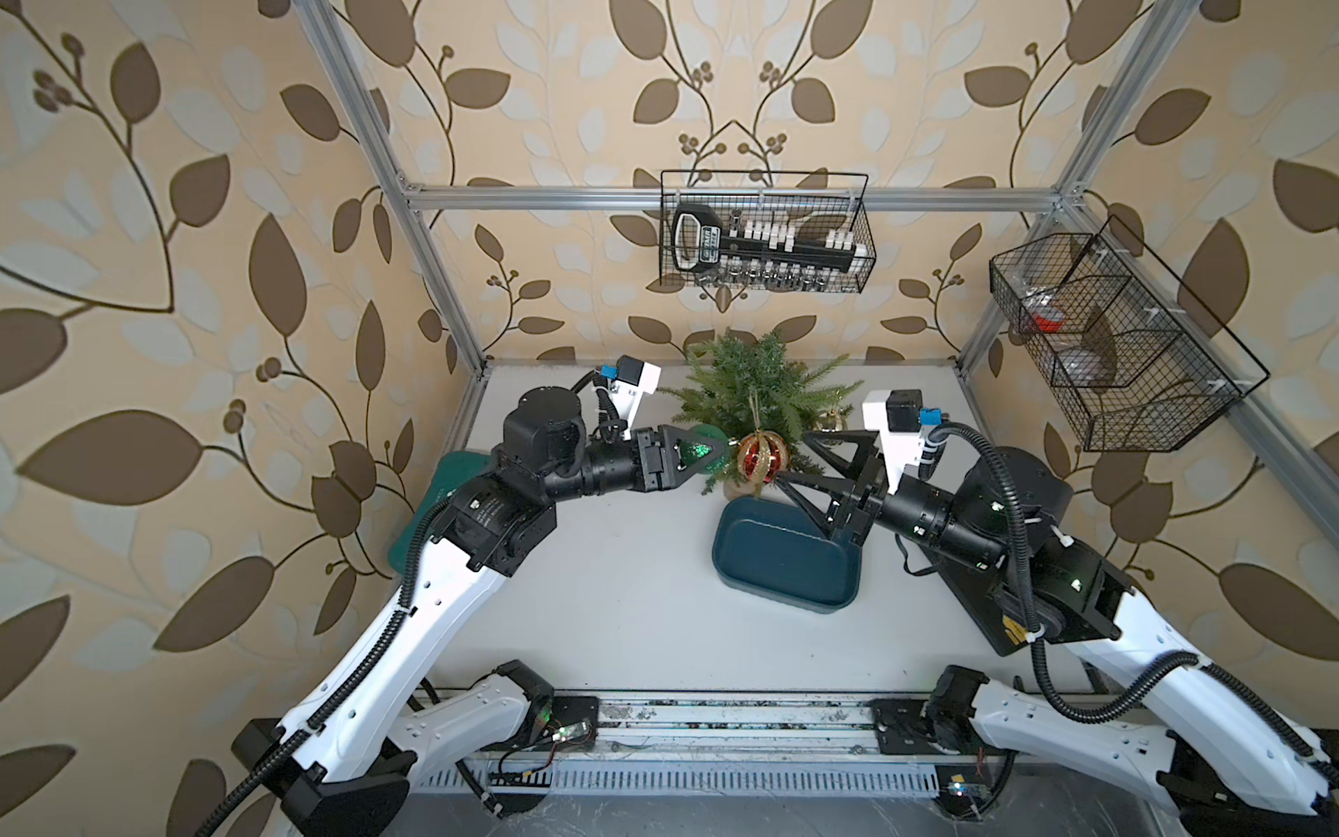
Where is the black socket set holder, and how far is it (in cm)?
(766, 252), 84.9 cm
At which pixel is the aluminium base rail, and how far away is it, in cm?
(685, 725), 76.4 cm
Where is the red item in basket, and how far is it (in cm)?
(1045, 326), 83.7 cm
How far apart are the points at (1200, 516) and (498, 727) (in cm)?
95.5
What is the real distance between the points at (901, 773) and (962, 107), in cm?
102.3
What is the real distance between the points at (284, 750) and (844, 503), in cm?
47.0
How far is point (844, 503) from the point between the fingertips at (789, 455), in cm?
9.6
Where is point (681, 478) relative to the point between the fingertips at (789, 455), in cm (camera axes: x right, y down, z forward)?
-11.5, 2.1, -2.0
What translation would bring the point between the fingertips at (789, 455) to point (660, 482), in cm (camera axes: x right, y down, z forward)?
-13.6, 2.5, -2.1
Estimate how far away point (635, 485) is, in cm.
54.2
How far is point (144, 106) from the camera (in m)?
0.530
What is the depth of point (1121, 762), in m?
0.502
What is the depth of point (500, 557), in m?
0.441
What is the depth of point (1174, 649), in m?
0.412
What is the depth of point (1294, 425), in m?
0.588
